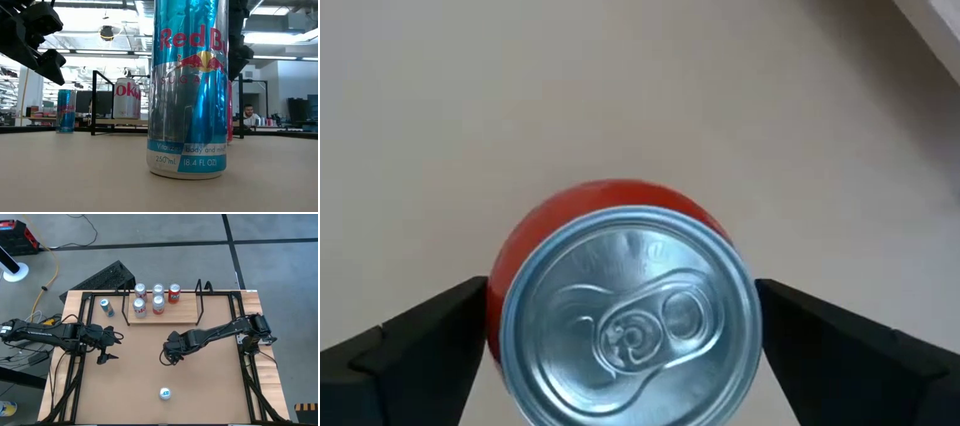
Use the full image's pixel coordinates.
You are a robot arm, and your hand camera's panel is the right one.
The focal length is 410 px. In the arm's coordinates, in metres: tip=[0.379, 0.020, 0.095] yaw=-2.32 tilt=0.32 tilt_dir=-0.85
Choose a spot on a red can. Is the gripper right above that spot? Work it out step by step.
Red can: pixel (618, 330)
Going straight down, the gripper lands at: (625, 294)
Gap right in the picture ~ -0.004 m
Gap up in the picture ~ -0.004 m
Picture right, in the arm's axes = (cos(yaw), sin(yaw)) = (cos(-2.32), sin(-2.32)) = (-0.681, -0.732)
Picture up, in the arm's axes = (-sin(yaw), cos(yaw)) = (0.732, -0.681)
Move = gap right * picture right + gap up * picture up = -0.004 * (-0.681, -0.732) + (-0.004) * (0.732, -0.681) = (0.000, 0.006) m
New position = tip + move = (0.379, 0.020) + (0.000, 0.006) = (0.379, 0.026) m
Length of the move = sqrt(0.000**2 + 0.006**2) = 0.006 m
Lined up (within 0.02 m)? 0.006 < 0.02, so yes
